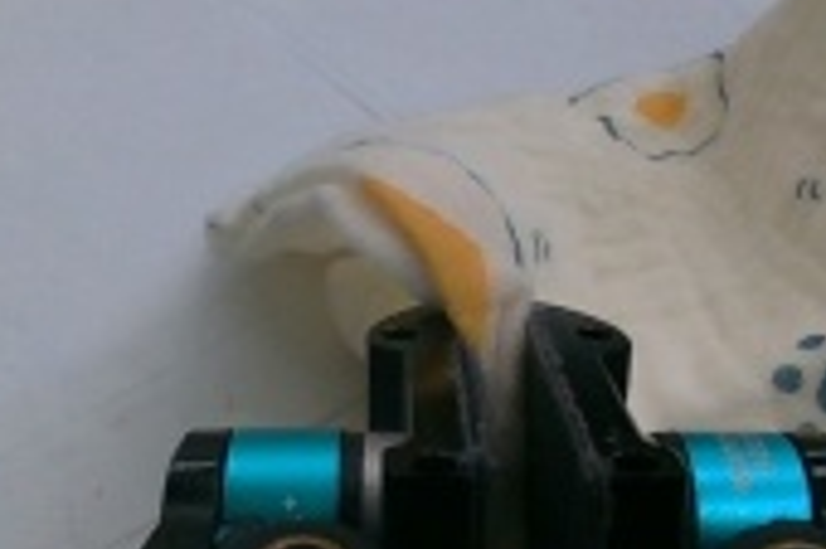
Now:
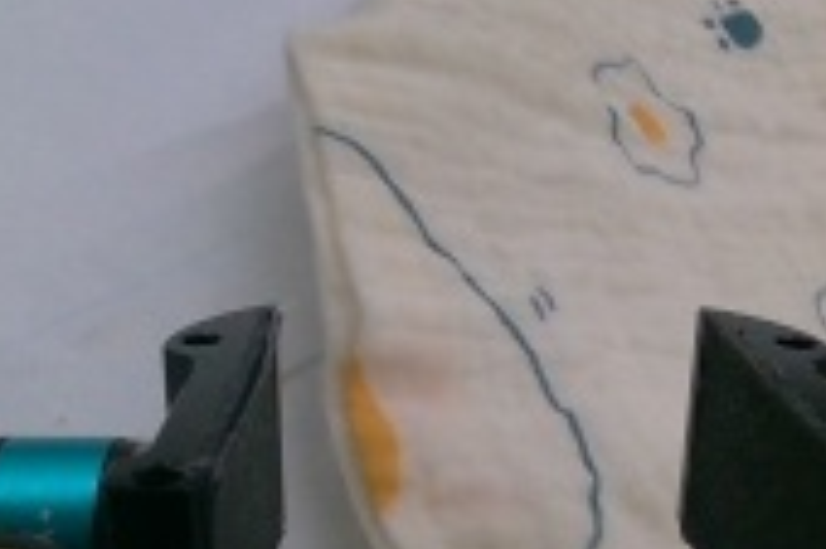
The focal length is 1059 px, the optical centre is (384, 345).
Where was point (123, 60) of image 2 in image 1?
[137, 189]
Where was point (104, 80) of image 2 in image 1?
[121, 207]
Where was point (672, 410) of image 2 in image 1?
hidden
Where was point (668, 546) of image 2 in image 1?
out of view
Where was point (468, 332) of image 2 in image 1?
hidden
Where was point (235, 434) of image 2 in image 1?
on the gripper
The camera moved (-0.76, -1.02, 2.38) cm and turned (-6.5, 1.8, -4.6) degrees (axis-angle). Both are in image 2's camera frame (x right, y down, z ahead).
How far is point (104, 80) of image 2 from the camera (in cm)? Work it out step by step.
Match in image 1: (121, 207)
Lens distortion: small
Corrected for the turn = (121, 207) rotated by (6.5, -1.8, 4.6) degrees = (96, 58)
Parallax in y = 58 - 80 = -22 px
Pixels from centre = 58 - 345 = -287 px
Depth = (focal length × move down - pixels from centre × move ahead) / parallax = (1059 × (-1.02) - (-287) × 2.38) / (-22) = (-1080.18 - (-683.06)) / (-22) = -397.12 / (-22) = 18.1 cm
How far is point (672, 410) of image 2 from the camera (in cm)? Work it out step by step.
Match in image 1: hidden, so can't triangulate
Estimated depth ≈ 16.9 cm
